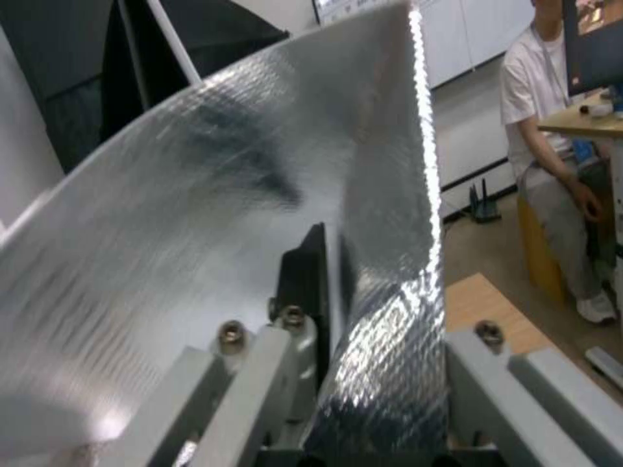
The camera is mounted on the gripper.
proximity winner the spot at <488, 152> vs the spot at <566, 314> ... the spot at <566, 314>
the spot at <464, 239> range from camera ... 245 centimeters
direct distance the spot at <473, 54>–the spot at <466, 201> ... 94 centimeters
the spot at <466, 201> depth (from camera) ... 272 centimeters
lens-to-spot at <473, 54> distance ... 215 centimeters
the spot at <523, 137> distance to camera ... 147 centimeters
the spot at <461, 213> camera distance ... 275 centimeters
